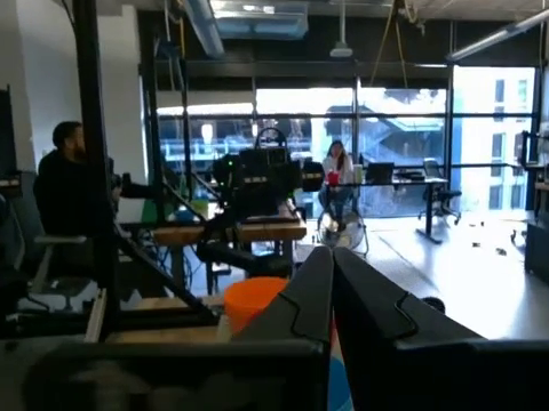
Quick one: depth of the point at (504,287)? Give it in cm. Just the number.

321.9

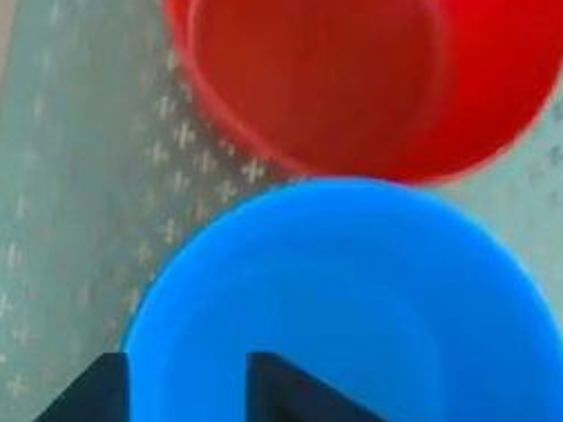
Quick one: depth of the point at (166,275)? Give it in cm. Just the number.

17.4

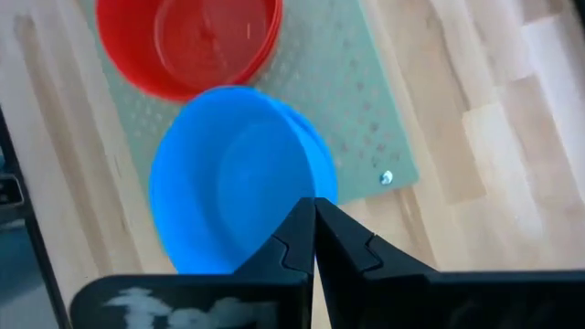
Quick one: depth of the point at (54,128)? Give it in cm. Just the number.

41.9

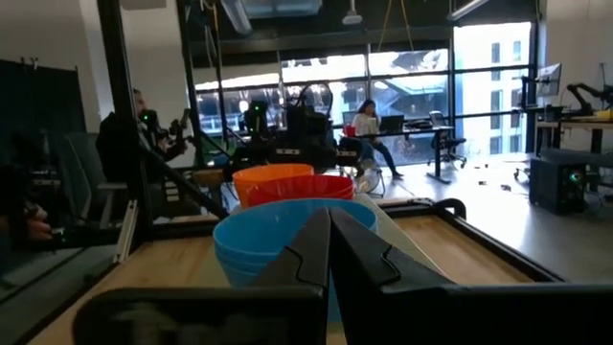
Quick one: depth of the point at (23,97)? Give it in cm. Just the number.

253.1

